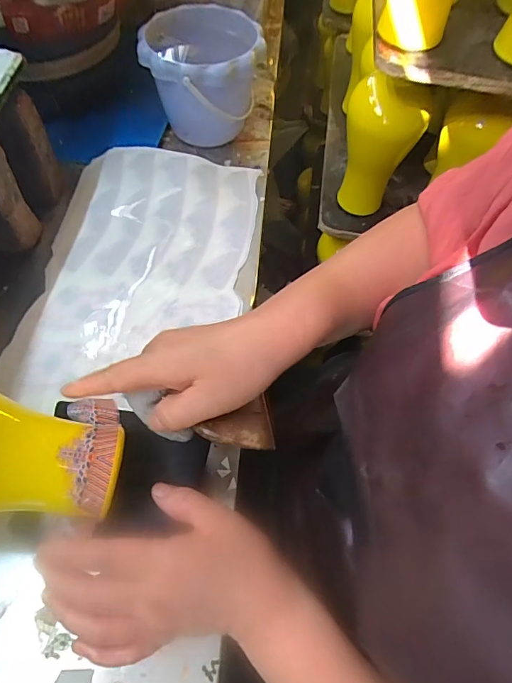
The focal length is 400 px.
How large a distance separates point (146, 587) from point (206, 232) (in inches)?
16.43

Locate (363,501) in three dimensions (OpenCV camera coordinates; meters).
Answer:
(0.068, 0.105, 0.245)

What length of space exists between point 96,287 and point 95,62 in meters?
0.348

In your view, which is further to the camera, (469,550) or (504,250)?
(504,250)

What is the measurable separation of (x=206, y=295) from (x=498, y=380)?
0.338m

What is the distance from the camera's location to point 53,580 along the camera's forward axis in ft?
0.773

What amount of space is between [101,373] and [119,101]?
554 mm

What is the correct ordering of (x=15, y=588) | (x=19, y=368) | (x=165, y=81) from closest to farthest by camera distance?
1. (x=15, y=588)
2. (x=19, y=368)
3. (x=165, y=81)

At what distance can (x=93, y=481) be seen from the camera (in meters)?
0.251

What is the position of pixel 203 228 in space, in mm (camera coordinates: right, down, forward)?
(-68, -135, 538)

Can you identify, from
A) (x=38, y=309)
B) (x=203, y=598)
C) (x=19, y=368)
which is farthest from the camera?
(x=38, y=309)

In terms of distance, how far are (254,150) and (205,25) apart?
6.75 inches

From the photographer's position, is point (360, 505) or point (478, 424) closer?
point (478, 424)

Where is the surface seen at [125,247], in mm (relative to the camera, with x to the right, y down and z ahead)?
(-164, -108, 514)

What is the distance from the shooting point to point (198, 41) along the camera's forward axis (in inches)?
25.18

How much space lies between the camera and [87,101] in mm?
630

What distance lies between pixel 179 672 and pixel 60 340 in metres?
0.333

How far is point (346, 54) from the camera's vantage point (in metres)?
1.000

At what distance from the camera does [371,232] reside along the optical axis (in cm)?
37.0

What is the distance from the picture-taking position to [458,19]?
0.505m

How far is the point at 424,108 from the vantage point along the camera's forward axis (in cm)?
53.7

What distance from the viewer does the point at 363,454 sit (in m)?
0.251

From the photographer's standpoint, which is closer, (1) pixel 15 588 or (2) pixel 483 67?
(1) pixel 15 588
